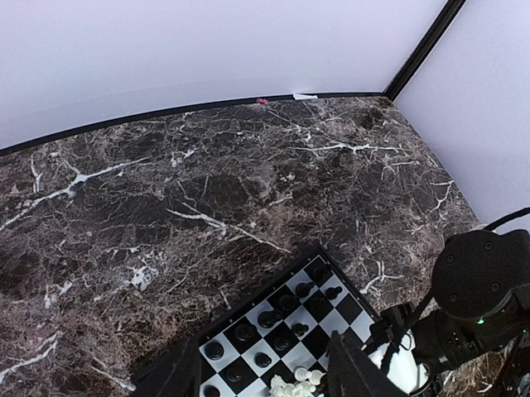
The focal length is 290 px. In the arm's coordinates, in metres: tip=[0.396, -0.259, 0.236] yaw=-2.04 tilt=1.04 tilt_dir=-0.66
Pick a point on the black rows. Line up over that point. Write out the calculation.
Black rows: at (283, 341)
Going straight down, the gripper lands at: (201, 361)
Offset right in the picture ≈ 0.087 m
Offset up in the picture ≈ 0.025 m
Picture right, in the arm's axes = (cos(yaw), sin(yaw)) = (cos(-2.04), sin(-2.04)) = (-0.452, -0.892)
Picture up, in the arm's axes = (-sin(yaw), cos(yaw)) = (0.892, -0.452)
Move = offset right × picture right + offset up × picture up = 0.087 × (-0.452, -0.892) + 0.025 × (0.892, -0.452) = (-0.017, -0.089) m
Target = tip + move = (0.396, -0.259) + (-0.017, -0.089) = (0.379, -0.348) m
Length of the move = √((-0.017)² + (-0.089)²) = 0.091 m
Lined up already (within 0.02 m)? 0.091 ≥ 0.02, so no
